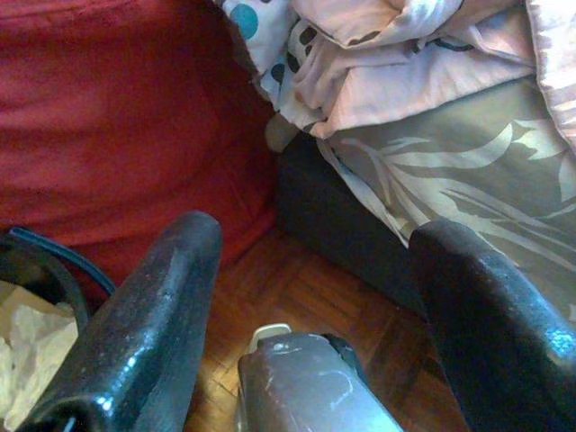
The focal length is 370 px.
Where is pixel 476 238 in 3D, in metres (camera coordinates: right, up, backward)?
(0.043, -0.005, -0.082)

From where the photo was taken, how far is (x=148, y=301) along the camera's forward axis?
62mm

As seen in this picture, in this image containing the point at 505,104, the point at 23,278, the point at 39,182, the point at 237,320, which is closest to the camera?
the point at 505,104

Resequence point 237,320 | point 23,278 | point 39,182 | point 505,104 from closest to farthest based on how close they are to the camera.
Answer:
point 505,104 → point 39,182 → point 23,278 → point 237,320

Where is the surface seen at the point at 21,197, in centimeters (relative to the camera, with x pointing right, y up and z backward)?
(-24.0, 1.7, -32.5)

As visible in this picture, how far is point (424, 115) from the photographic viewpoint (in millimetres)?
302

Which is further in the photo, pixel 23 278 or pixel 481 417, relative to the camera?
pixel 23 278

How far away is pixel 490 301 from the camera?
0.066 meters

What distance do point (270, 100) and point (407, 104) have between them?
0.138m

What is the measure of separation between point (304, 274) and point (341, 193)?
22.1 centimetres

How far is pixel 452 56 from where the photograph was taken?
0.882ft

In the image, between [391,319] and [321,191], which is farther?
[391,319]

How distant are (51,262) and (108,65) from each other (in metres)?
0.195

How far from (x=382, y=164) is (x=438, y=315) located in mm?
296

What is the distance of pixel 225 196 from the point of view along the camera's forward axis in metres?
0.521

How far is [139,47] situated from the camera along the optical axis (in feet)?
1.032

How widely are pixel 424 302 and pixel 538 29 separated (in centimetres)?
25.1

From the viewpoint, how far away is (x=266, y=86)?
34.7 cm

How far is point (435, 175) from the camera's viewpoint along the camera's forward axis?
335 millimetres

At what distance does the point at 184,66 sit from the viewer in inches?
14.35

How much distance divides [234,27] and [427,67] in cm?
15.9

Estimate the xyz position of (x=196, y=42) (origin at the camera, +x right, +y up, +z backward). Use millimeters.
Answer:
(-90, 172, -358)

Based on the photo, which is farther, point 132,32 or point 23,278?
point 23,278
